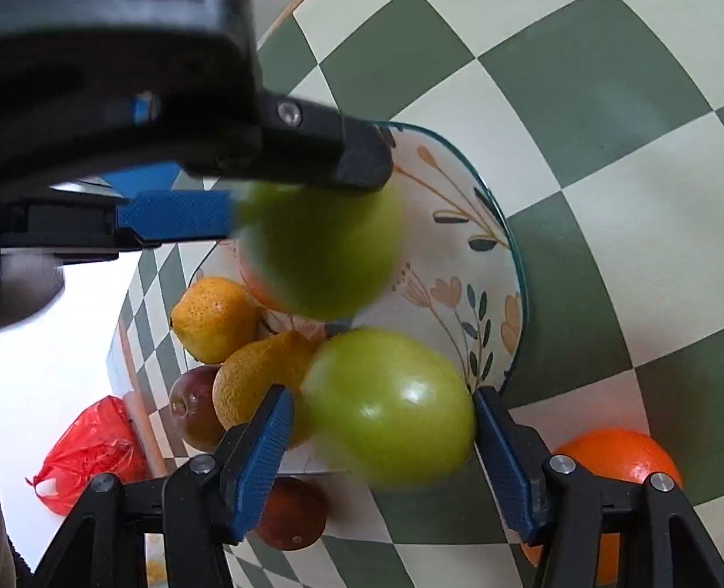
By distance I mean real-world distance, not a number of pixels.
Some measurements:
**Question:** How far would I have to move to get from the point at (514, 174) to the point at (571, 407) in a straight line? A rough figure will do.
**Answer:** Approximately 4 in.

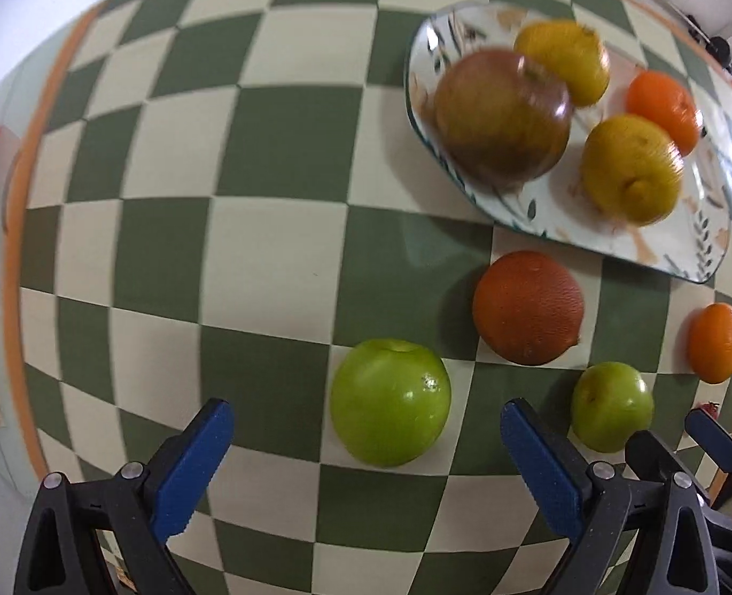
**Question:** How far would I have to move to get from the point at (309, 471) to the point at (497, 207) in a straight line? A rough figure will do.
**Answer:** Approximately 7 in.

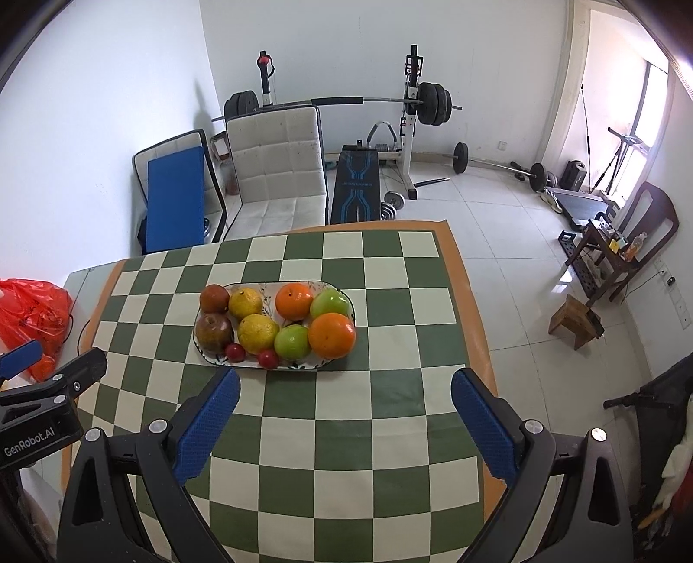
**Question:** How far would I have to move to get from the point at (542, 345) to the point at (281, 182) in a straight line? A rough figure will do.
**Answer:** Approximately 61 in.

